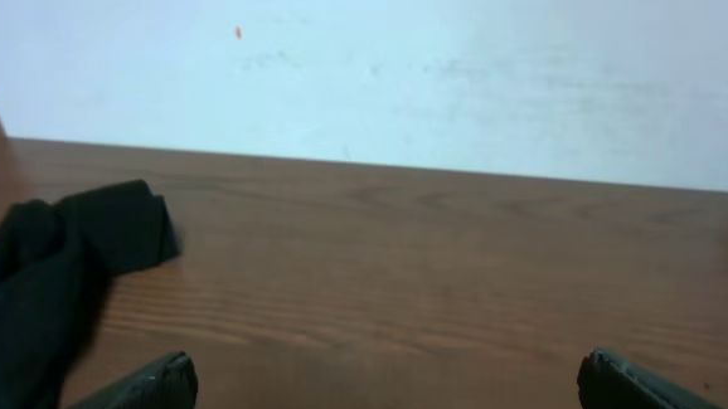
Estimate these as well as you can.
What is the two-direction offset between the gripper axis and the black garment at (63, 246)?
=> The alignment correction needed for the black garment at (63, 246) in gripper coordinates is 0.245 meters left and 0.074 meters down.
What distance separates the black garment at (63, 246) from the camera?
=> From where the picture was taken, the black garment at (63, 246) is about 0.304 meters away.
